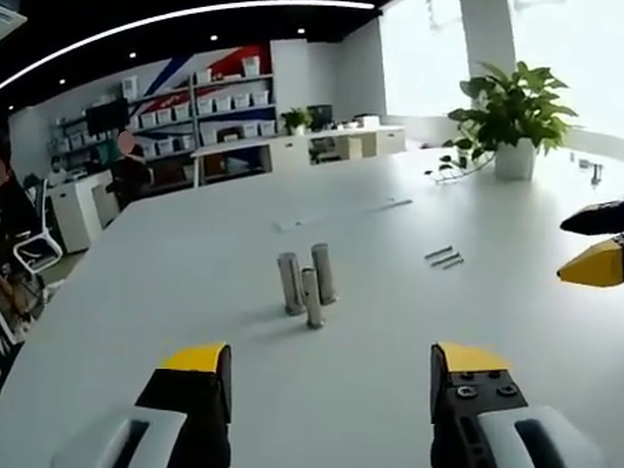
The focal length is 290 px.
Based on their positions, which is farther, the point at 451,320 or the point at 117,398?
the point at 451,320

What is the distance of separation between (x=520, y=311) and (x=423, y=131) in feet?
12.913

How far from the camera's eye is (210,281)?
38.1 cm

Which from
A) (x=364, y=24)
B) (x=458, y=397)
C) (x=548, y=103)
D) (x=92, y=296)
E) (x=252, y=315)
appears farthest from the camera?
(x=364, y=24)

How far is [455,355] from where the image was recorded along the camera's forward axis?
0.309 ft

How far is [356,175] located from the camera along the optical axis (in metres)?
0.898

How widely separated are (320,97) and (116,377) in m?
6.110

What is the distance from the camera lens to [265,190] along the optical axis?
837 mm

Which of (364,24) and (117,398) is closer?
(117,398)

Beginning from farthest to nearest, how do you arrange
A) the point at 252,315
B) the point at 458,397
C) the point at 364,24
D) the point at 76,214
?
the point at 364,24 > the point at 76,214 > the point at 252,315 > the point at 458,397

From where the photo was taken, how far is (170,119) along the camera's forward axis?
4.661 meters

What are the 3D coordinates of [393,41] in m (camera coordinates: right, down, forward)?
(1.255, -2.999, 3.722)

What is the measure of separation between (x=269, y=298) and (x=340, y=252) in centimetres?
13.5

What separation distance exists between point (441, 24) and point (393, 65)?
125.0cm

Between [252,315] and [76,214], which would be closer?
[252,315]

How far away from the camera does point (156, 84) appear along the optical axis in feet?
14.869

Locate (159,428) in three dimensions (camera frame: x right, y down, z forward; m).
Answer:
(-0.038, 0.049, 0.053)

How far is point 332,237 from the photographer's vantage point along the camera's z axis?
0.478m

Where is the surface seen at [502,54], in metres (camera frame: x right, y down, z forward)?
(1.813, -1.702, 1.952)

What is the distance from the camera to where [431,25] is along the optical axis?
2863mm

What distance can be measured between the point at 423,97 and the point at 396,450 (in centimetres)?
415.9

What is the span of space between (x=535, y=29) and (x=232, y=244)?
297.0 cm

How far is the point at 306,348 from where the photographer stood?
25.1 cm
